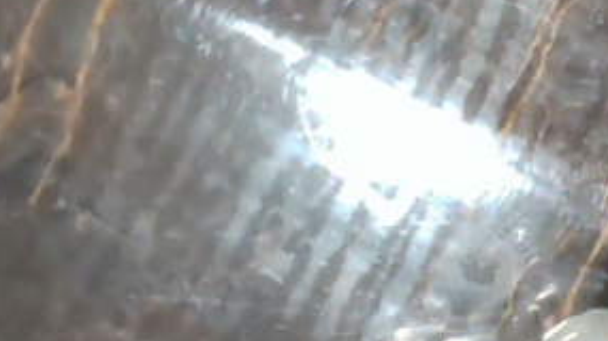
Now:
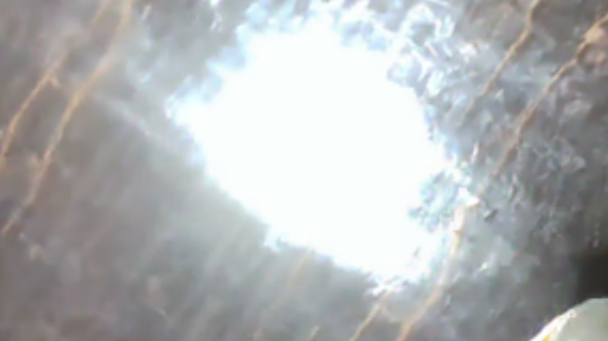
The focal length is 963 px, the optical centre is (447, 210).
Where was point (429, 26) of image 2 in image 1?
out of view
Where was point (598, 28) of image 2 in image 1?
out of view
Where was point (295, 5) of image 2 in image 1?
out of view
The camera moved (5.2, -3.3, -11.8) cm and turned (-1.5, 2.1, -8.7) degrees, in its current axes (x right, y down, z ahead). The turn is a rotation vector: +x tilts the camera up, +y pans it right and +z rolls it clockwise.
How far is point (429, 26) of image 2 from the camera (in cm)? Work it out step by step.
Same point in image 1: out of view, so can't triangulate
Depth ≈ 35.4 cm
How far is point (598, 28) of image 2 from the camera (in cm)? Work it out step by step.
Same point in image 1: out of view, so can't triangulate
Depth ≈ 35.3 cm
